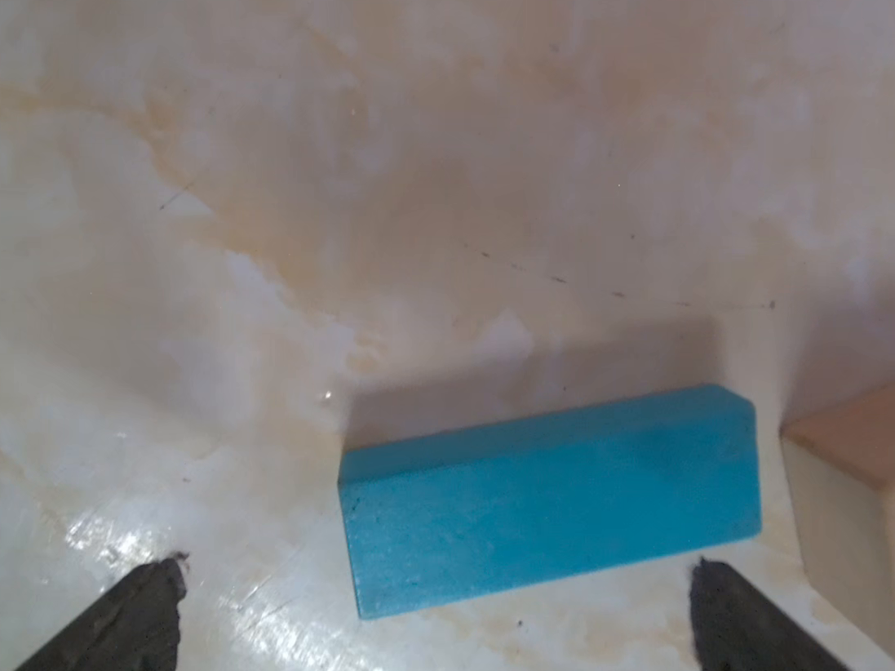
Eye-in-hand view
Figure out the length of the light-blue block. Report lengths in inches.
3.5 inches

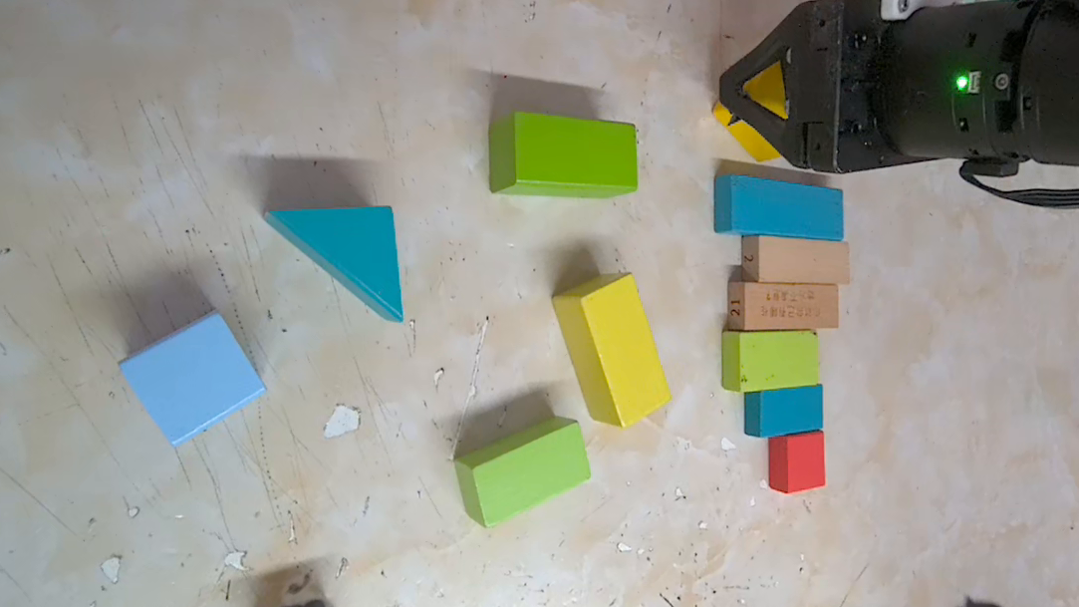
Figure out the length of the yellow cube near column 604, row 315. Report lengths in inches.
2.5 inches

